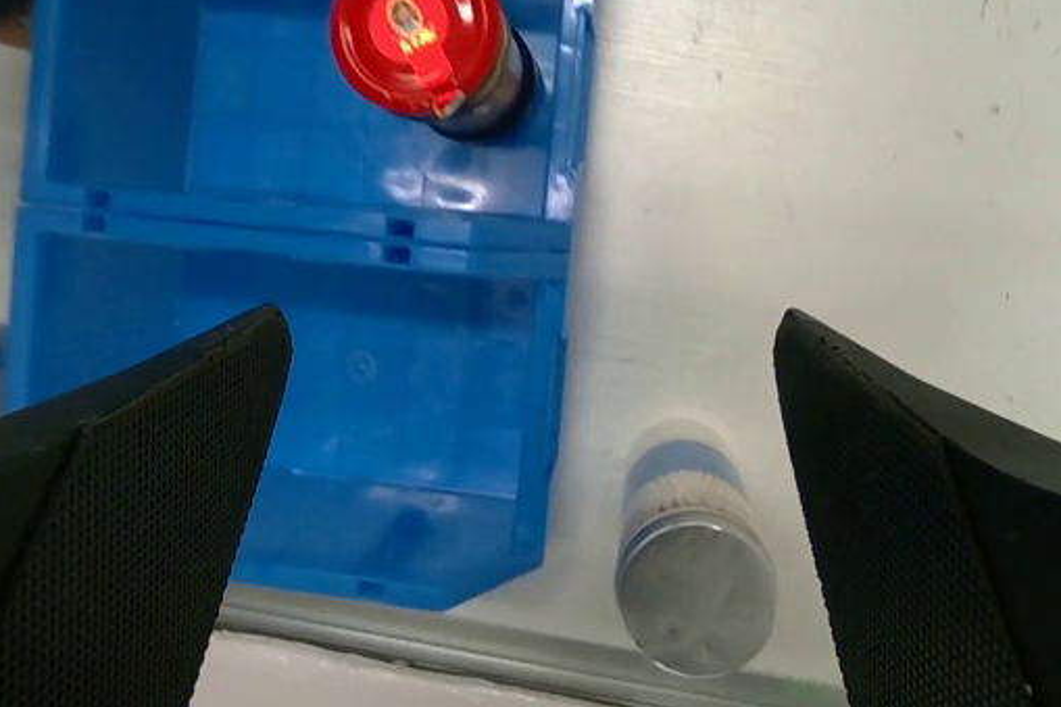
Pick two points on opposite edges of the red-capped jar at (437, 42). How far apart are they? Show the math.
Real span ≈ 6.3 cm
Edges: (355, 88), (501, 8)
Span in pixels = sqrt((501 - 355)^2 + (88 - 8)^2) = 166 px
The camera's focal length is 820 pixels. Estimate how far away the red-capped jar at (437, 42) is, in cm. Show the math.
Distance from the camera = focal length * real span / span in pixels = 820 * 6.3 / 166 = 31.1 cm
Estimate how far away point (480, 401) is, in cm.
44.5
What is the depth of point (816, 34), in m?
0.428
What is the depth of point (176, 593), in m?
0.108
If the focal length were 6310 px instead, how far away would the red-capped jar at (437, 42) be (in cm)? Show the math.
Distance from the camera = focal length * real span / span in pixels = 6310 * 6.3 / 166 = 239.5 cm
